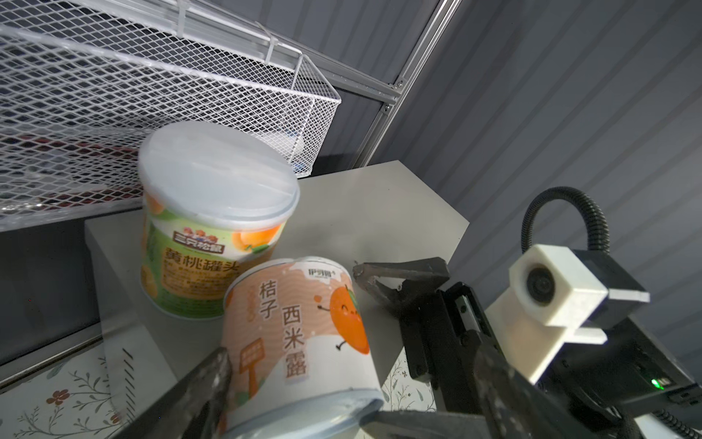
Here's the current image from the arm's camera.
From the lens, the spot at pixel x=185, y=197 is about 0.103 m away.
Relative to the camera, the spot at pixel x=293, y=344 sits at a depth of 0.097 m.
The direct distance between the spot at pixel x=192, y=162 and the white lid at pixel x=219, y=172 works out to 0.012 m.
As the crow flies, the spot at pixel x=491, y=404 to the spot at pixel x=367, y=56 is 0.534 m.
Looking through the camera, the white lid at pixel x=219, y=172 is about 0.120 m away.
